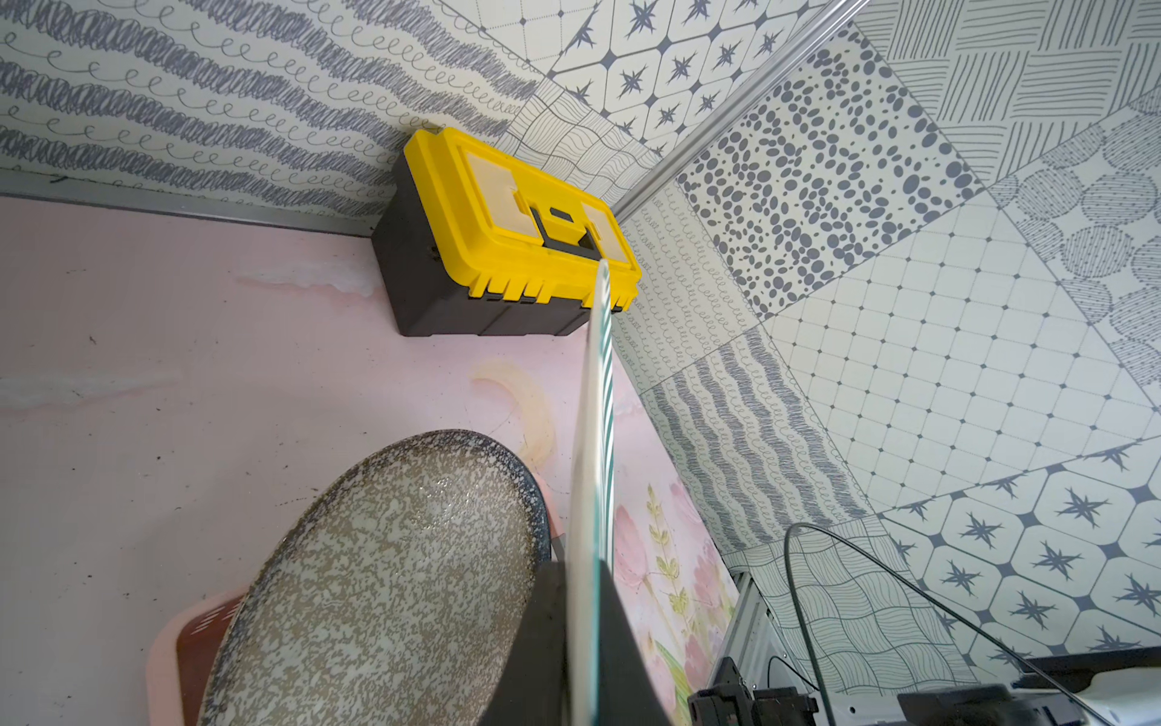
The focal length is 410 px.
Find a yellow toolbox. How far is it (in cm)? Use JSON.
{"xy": [493, 240], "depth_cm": 39.6}
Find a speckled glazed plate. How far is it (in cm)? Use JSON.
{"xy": [372, 631], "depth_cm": 27.6}
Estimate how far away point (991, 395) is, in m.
0.587
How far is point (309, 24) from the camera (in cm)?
30.5
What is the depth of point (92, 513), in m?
0.258
